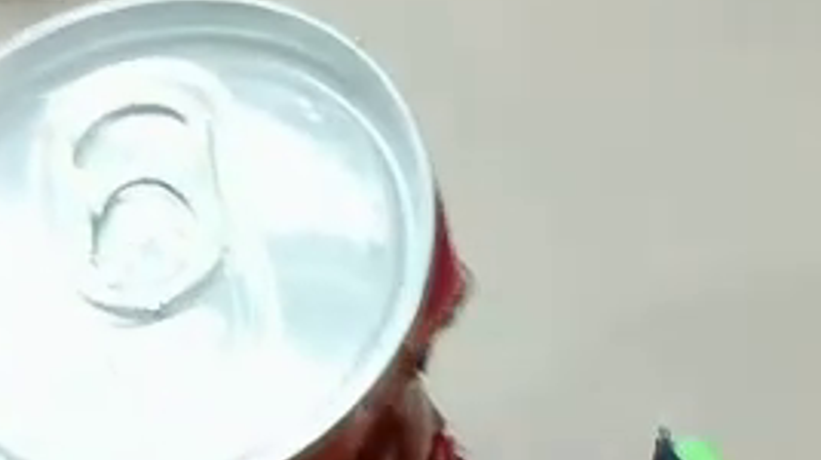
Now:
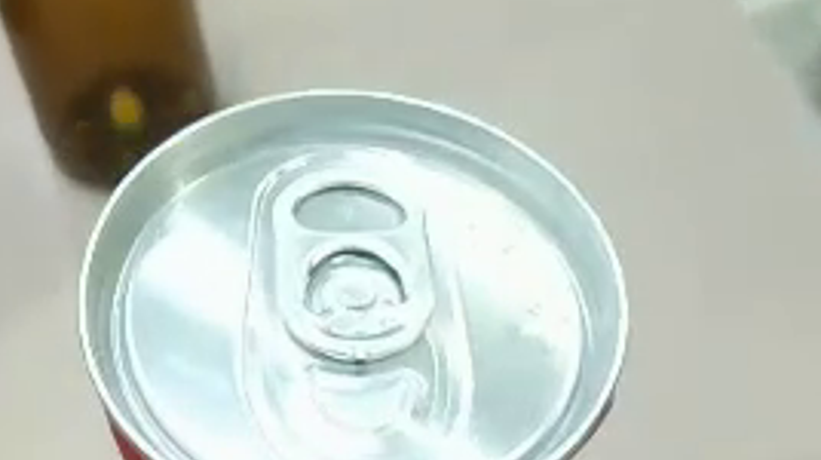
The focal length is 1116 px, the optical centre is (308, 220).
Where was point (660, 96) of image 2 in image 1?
out of view
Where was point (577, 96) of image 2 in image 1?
out of view
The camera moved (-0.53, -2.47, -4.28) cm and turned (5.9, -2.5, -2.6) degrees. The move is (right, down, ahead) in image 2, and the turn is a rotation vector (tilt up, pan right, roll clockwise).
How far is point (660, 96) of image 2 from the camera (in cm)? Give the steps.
In image 1: out of view, so can't triangulate
Depth ≈ 32.9 cm
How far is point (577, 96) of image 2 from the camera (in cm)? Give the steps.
In image 1: out of view, so can't triangulate
Depth ≈ 33.0 cm
